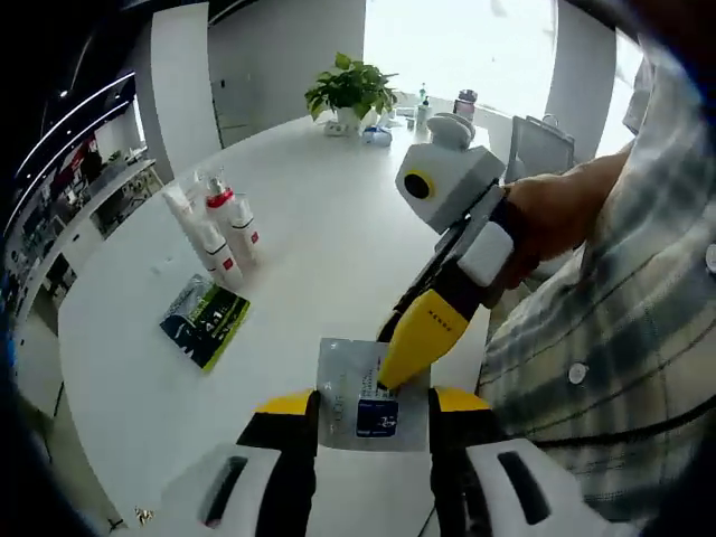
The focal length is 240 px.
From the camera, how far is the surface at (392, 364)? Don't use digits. four inches
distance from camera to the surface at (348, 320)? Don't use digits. twelve inches
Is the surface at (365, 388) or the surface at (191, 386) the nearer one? the surface at (365, 388)
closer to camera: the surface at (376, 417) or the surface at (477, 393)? the surface at (376, 417)
